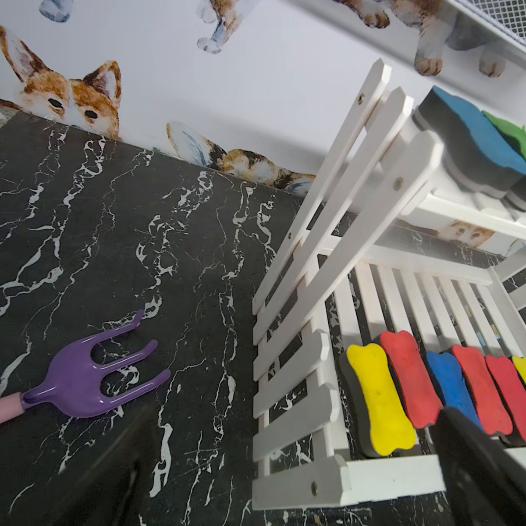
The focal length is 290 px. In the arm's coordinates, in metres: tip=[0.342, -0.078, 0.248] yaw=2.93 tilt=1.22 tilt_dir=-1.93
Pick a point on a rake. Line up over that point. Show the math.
Rake: pixel (91, 382)
Going straight down, the gripper lands at: (194, 491)
Offset right in the picture: about -0.110 m
Offset up in the picture: about 0.071 m
Picture right, in the arm's axes = (cos(yaw), sin(yaw)) = (cos(2.93), sin(2.93)) = (-0.978, 0.210)
Picture up, in the arm's axes = (-sin(yaw), cos(yaw)) = (-0.210, -0.978)
Move = offset right * picture right + offset up * picture up = -0.110 * (-0.978, 0.210) + 0.071 * (-0.210, -0.978) = (0.093, -0.093) m
Target = tip + move = (0.342, -0.078) + (0.093, -0.093) = (0.435, -0.171) m
Distance to move = sqrt(0.093^2 + (-0.093)^2) = 0.132 m
Already lined up (within 0.02 m)? 0.132 >= 0.02, so no
